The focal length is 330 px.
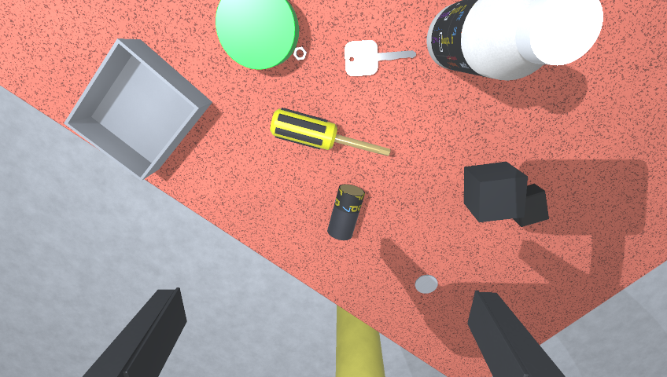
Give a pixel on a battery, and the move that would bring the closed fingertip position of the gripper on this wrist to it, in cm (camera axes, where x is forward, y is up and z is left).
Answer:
(345, 211), offset (19.8, 1.8, -1.3)

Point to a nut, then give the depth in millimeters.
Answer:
(296, 55), 276 millimeters

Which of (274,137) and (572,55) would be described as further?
(274,137)

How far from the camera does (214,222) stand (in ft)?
1.141

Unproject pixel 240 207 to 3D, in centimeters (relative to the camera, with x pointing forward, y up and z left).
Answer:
(34.0, -2.0, 9.6)

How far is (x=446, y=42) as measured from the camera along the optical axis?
22.4 cm

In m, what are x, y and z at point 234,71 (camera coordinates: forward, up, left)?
(0.287, 0.102, 0.087)

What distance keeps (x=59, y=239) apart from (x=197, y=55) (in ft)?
5.325

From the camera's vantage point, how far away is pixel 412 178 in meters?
0.324

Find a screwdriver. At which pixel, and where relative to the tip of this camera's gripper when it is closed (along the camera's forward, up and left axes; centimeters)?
[314,132], offset (16.9, 8.8, 1.5)

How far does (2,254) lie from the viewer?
148.1cm

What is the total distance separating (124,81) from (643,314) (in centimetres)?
217.3

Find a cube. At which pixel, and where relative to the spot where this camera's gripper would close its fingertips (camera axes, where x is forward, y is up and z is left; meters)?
(495,192), offset (0.172, 0.037, -0.141)

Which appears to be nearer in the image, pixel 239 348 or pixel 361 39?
pixel 361 39

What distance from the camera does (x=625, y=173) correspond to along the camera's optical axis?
317 mm

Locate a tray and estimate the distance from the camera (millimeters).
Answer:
(137, 108), 299 millimeters

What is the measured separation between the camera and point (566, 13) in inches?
5.49

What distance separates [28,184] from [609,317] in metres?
2.627

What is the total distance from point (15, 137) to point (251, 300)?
1142 millimetres

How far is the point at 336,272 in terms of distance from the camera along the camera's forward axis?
14.58 inches

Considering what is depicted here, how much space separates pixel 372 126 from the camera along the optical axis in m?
0.304

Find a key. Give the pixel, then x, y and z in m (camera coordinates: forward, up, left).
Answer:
[368, 57], at (0.277, 0.110, -0.029)

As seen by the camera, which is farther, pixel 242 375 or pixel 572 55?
pixel 242 375
